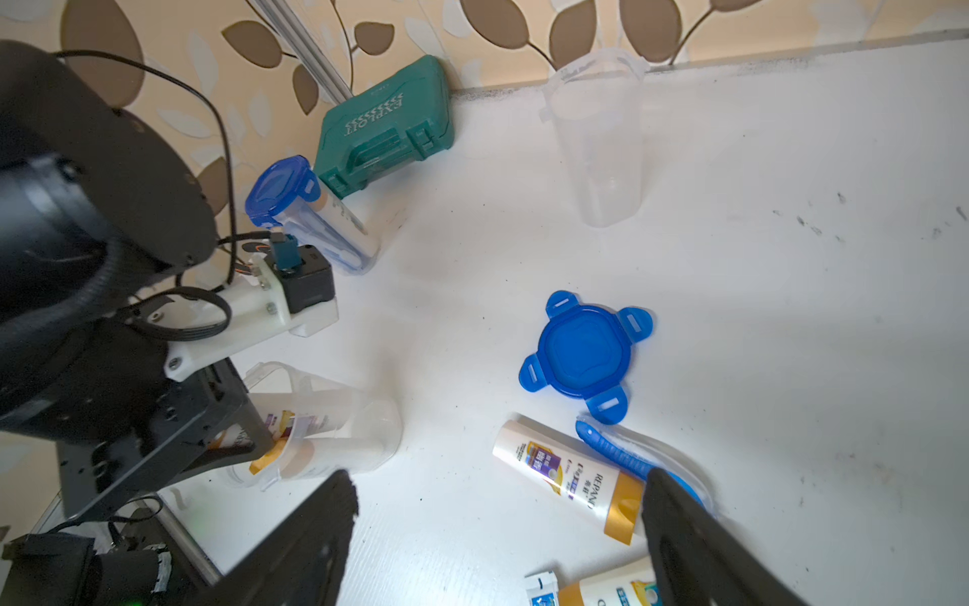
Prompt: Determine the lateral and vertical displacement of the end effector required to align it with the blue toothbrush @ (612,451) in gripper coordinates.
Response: right: 95 mm; down: 137 mm

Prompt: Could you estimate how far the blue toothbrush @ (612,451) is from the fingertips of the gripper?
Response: about 211 mm

